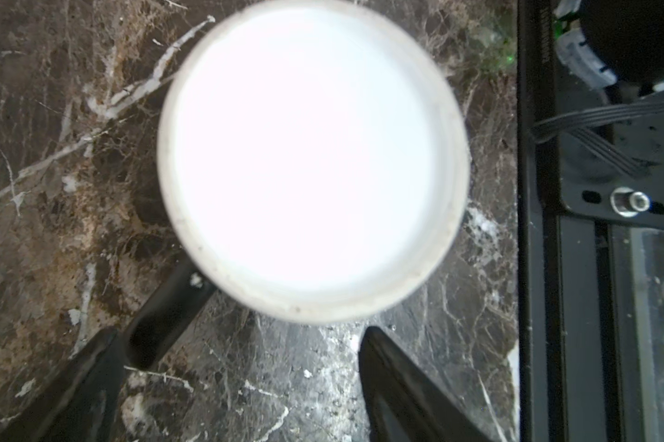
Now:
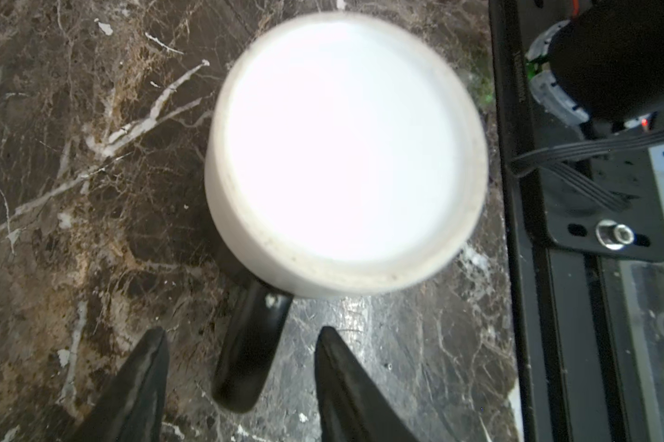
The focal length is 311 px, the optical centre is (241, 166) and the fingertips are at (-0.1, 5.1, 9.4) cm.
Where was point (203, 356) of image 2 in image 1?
[210, 316]
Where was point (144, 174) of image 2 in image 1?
[149, 137]
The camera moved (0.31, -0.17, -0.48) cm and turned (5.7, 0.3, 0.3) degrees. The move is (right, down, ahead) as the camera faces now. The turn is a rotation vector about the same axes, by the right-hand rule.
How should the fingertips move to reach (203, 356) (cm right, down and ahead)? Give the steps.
Match in image 1: (210, 316)
Lens distortion: small
Without the rotation = (210, 316) rotated by (-5.7, -0.3, -0.3) degrees = (207, 356)
Disparity in x = 207 − 203 = 4 px, too small to triangulate
Depth ≈ 15.1 cm
Right of the camera ≈ -1.8 cm
Down from the camera ≈ 8.7 cm
From the fingertips = (right, down, depth) − fingertips = (-1.8, 8.7, 15.1) − (-0.1, 5.1, 9.4) = (-1.7, 3.6, 5.7) cm
Between the fingers? no
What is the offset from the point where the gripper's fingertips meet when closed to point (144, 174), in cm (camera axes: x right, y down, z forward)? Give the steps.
Match in image 1: (149, 137)
Lens distortion: small
Without the rotation = (149, 137) rotated by (-5.7, -0.3, -0.3) degrees = (148, 168)
Disparity in y = 168 − 174 = -6 px, too small to triangulate
Depth ≈ 17.3 cm
Right of the camera = (x − centre x) × depth ÷ focal length = (144 − 241) × 17.3 ÷ 311 = -5.4 cm
Down from the camera = (y − centre y) × depth ÷ focal length = (174 − 166) × 17.3 ÷ 311 = 0.4 cm
From the fingertips = (right, down, depth) − fingertips = (-5.4, 0.4, 17.3) − (-0.1, 5.1, 9.4) = (-5.3, -4.7, 7.9) cm
Between the fingers? no
